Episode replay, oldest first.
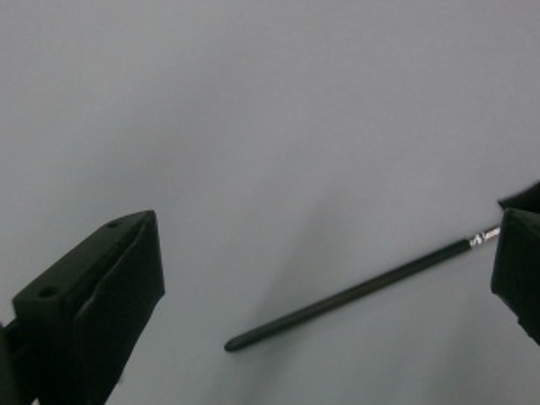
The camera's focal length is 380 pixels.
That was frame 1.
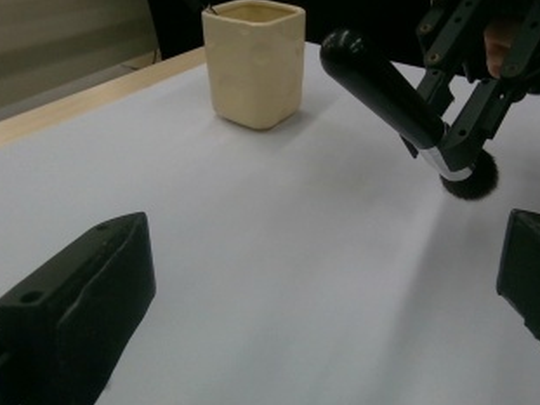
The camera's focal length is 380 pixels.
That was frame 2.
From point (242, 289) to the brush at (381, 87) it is 16.3 centimetres.
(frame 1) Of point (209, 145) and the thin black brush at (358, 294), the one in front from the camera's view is the thin black brush at (358, 294).
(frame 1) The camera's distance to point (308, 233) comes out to 18.1 centimetres.
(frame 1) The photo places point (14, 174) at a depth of 21.5 centimetres.
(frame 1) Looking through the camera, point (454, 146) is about 18.7 centimetres away.
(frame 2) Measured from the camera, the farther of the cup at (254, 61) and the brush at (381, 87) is the cup.
